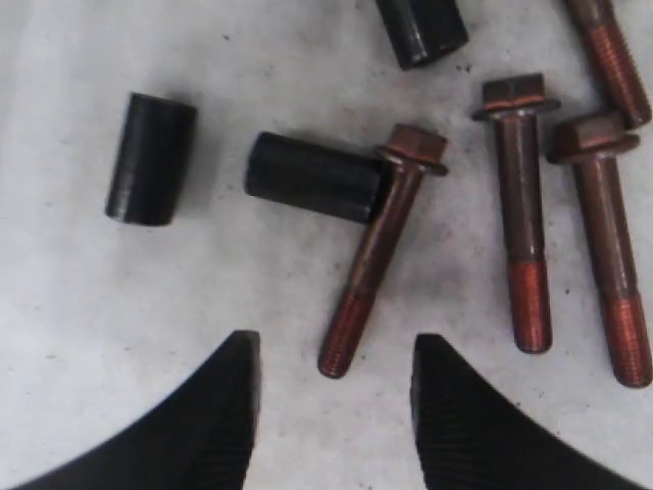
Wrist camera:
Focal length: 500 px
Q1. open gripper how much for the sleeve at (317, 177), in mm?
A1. Looks like 17 millimetres.

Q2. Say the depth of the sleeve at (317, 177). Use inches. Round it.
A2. Close to 5 inches.

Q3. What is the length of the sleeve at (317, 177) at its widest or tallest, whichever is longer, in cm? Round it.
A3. My estimate is 4 centimetres.

